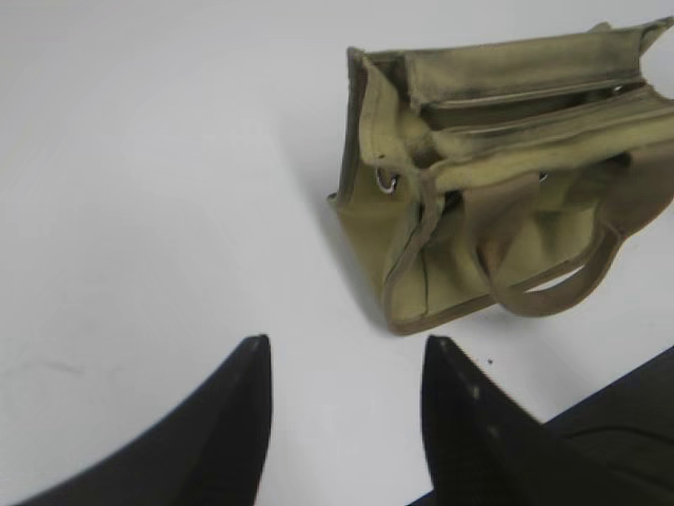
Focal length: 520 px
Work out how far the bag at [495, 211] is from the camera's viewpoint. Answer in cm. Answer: 30.9 centimetres
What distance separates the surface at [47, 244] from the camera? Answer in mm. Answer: 462 millimetres
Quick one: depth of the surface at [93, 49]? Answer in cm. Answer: 57.3 centimetres
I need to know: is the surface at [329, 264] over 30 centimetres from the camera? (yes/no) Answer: yes
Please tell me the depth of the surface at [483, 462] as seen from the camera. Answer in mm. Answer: 78 millimetres
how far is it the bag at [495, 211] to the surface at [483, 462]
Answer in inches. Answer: 9.7 inches
